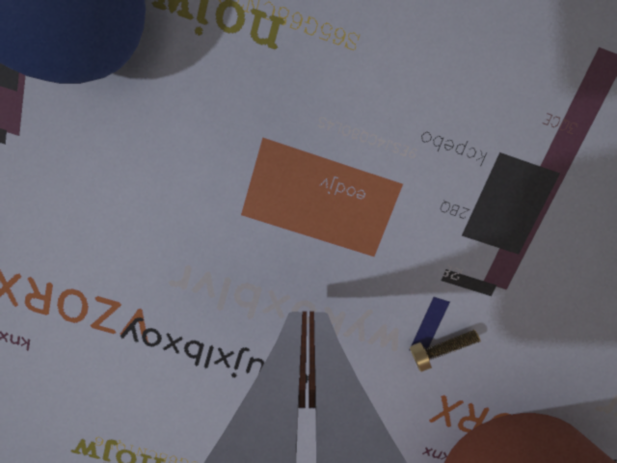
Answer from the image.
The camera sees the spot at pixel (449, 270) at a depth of 12.7 centimeters.
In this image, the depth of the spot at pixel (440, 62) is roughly 10.9 centimeters.
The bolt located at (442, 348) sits 12.9 centimeters from the camera.
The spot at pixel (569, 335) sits 13.4 centimeters from the camera.
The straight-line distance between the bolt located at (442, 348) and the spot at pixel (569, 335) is 5.0 centimeters.
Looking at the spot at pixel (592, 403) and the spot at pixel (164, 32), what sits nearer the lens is the spot at pixel (164, 32).
